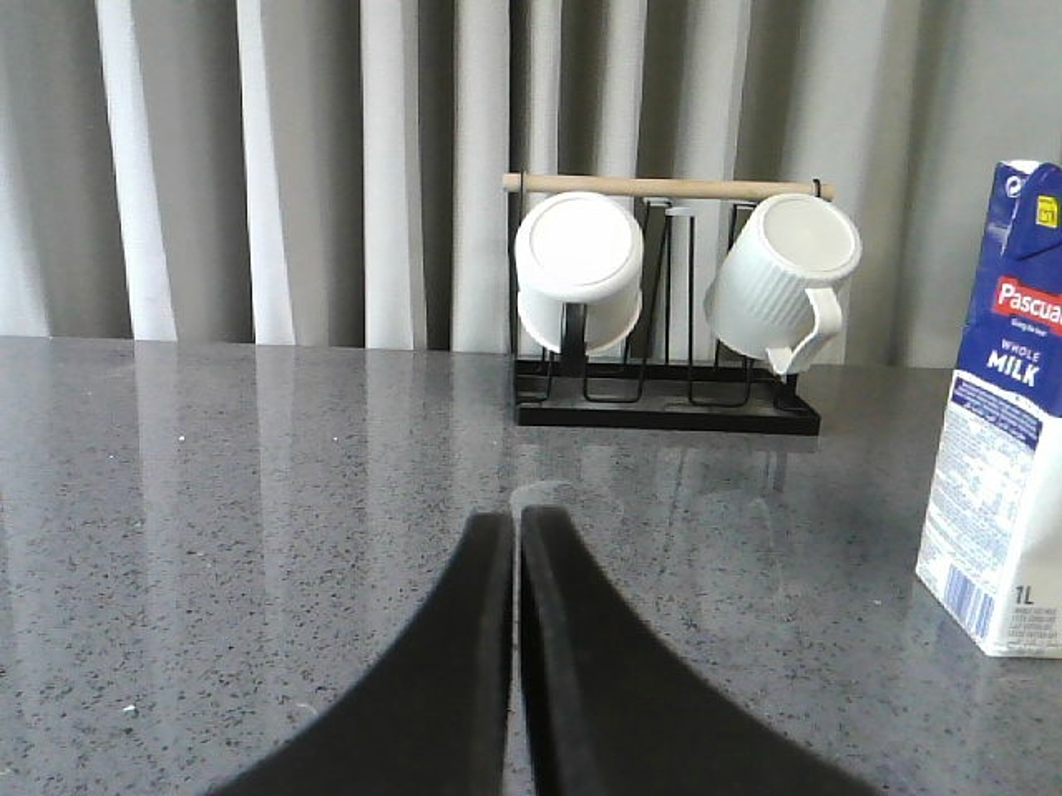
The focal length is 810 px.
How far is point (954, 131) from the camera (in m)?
0.752
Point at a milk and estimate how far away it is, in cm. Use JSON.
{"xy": [989, 556], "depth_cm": 34.7}
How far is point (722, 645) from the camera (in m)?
0.344
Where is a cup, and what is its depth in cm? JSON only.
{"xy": [772, 307], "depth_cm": 54.6}
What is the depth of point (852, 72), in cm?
71.1
